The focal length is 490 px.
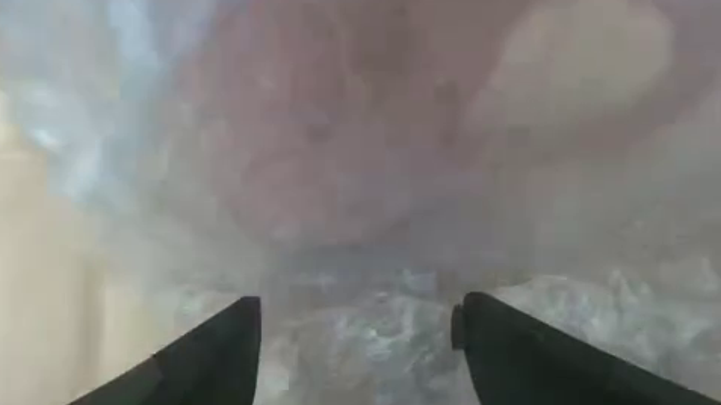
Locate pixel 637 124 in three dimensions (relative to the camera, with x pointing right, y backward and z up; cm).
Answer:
(8.7, -16.4, 2.4)

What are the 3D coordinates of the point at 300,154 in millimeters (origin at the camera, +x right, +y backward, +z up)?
(-20, -160, 15)

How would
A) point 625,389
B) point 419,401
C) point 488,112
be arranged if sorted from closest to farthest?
point 625,389
point 419,401
point 488,112

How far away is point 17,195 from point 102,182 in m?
0.033

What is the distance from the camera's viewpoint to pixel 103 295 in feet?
0.475

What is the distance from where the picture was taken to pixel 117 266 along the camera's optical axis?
0.146 metres

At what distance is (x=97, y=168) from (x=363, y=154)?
91mm

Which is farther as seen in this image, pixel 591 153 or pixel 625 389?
pixel 591 153

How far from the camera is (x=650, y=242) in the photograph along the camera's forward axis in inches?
5.65

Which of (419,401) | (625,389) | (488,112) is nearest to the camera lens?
(625,389)

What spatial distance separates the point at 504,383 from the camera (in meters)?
0.088

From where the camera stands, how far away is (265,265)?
5.55 inches

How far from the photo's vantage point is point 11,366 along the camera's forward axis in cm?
13.6

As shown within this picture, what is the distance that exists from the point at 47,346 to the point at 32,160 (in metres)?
0.069

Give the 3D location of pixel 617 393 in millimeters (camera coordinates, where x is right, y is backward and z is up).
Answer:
(33, -64, -25)

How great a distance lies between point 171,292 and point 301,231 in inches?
1.70

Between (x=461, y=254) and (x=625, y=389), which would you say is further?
(x=461, y=254)

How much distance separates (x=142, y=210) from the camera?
0.500 feet

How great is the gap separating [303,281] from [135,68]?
0.355 feet

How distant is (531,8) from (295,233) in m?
0.119

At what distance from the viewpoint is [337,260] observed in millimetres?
140

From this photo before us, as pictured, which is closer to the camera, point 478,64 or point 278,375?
point 278,375

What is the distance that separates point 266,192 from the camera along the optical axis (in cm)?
15.3
